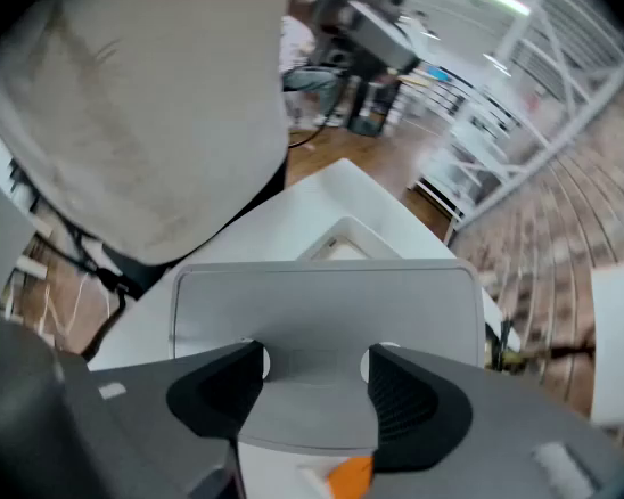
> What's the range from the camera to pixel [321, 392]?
The depth is 3.3 inches.
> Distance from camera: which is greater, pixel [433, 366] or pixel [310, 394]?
It would be pixel [310, 394].
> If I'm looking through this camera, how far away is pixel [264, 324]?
4.1 inches.
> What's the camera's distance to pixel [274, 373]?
Roughly 3.6 inches.
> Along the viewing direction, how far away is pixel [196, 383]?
Looks like 1.5 inches.
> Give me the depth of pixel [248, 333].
I'd say 4.2 inches.
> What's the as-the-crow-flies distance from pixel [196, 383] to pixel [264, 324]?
I get 2.6 inches.
